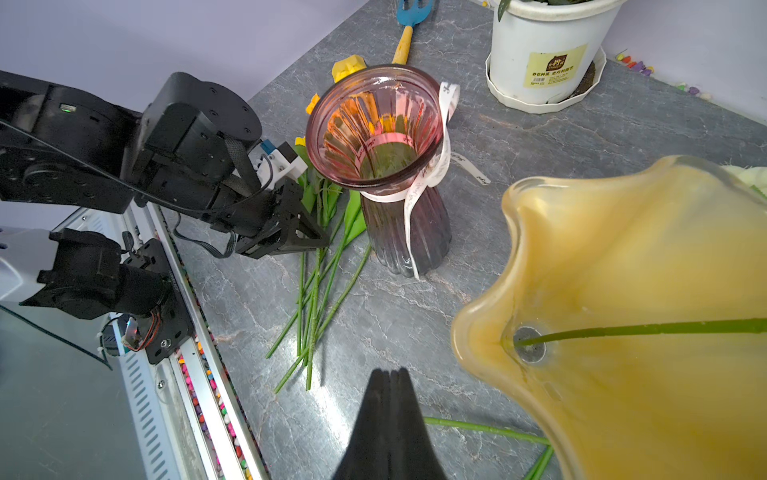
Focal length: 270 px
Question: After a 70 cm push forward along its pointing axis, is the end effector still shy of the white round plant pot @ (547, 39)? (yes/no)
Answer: No

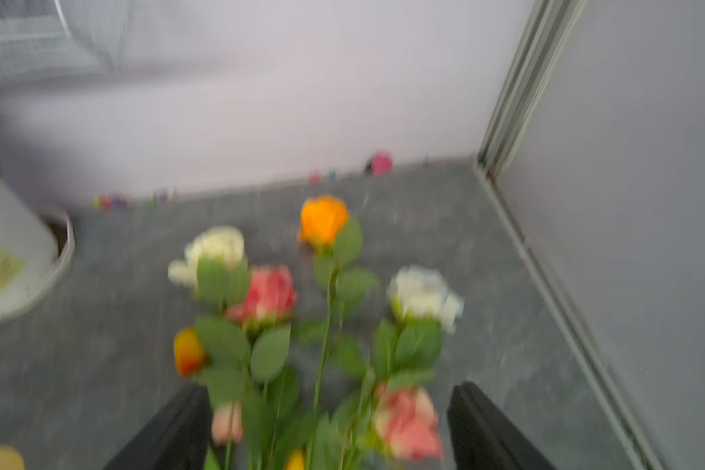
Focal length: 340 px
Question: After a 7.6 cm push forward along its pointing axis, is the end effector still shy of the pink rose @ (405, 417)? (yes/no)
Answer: Yes

